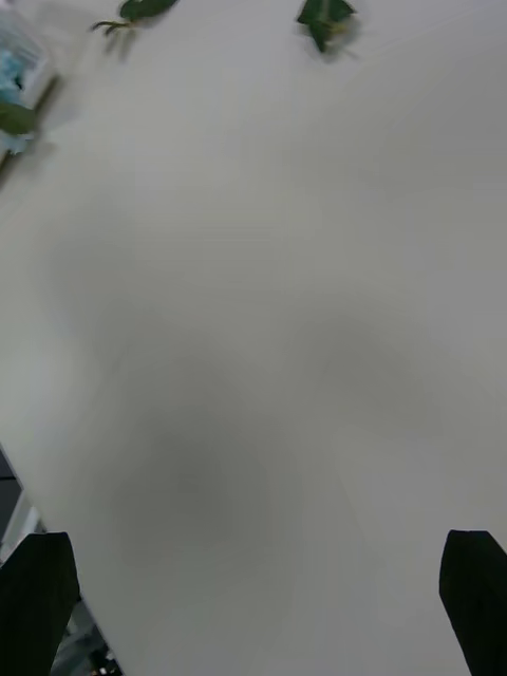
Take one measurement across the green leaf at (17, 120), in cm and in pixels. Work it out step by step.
Actual size: about 4.4 cm
Opposite edges: (17, 105), (17, 134)
Size in pixels = 134 - 105 = 29 px
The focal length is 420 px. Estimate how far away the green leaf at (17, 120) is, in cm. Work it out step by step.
Depth = focal length * actual size / size in pixels = 420 * 4.4 / 29 = 63.7 cm
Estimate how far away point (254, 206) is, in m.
0.433
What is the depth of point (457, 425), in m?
0.291
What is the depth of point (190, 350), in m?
0.429
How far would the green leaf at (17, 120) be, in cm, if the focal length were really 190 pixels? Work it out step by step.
Depth = focal length * actual size / size in pixels = 190 * 4.4 / 29 = 28.8 cm
